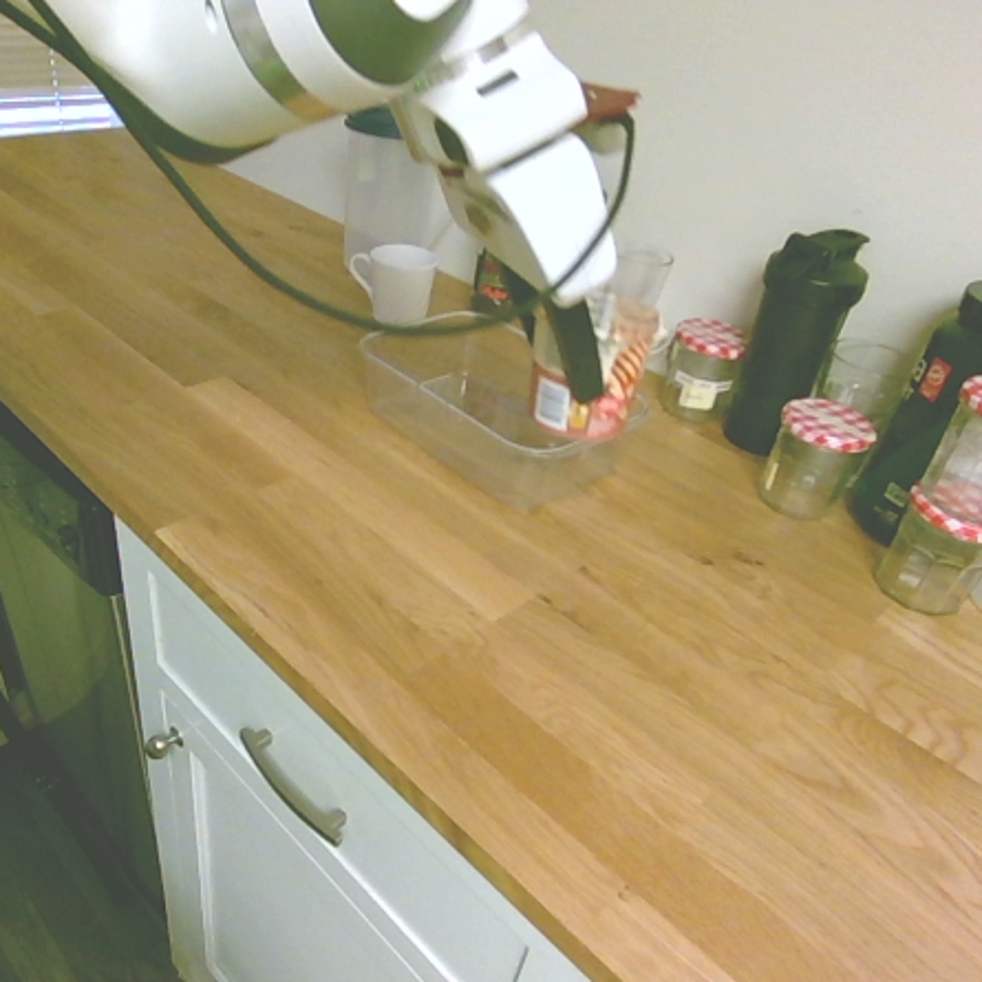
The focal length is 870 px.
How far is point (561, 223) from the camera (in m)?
0.436
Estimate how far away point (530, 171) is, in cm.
42.9
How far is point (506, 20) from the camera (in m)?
0.435
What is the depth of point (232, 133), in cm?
42.4
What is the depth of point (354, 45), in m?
0.355
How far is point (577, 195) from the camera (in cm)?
43.2
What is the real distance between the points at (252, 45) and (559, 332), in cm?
23.7
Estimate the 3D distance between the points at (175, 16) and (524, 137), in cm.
16.7
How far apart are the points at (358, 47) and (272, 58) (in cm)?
4.1
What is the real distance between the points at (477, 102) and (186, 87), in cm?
14.0
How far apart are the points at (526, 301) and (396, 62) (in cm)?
24.4
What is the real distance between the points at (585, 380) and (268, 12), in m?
0.287
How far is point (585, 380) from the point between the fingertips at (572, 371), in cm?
4.1
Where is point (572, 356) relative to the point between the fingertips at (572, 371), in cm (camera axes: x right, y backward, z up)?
-1.1, 5.6, -0.1
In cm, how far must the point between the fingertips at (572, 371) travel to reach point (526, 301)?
5.7
